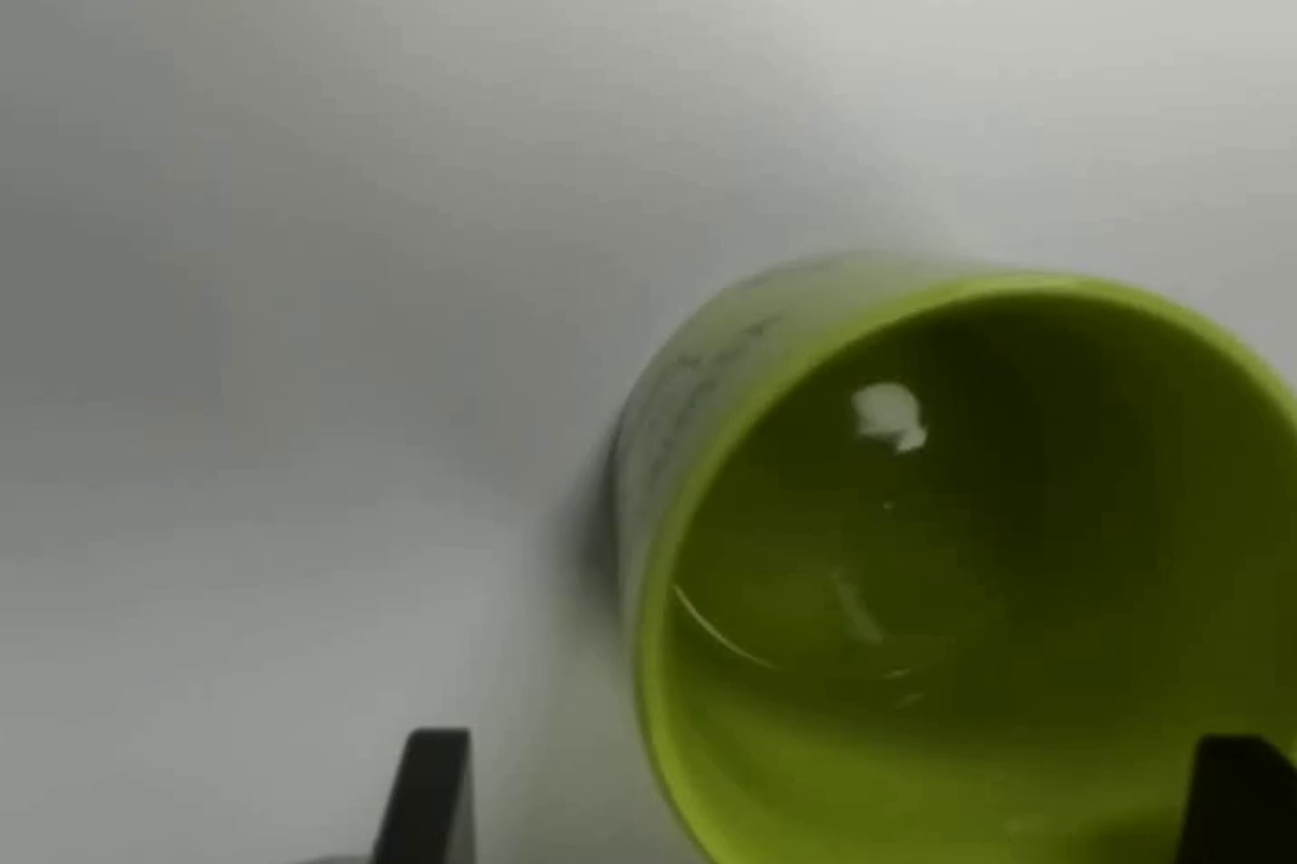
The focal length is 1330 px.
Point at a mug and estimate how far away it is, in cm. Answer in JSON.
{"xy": [986, 520], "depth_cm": 23.1}
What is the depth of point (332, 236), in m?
0.221
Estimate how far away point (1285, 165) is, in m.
0.222
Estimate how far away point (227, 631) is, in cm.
24.3
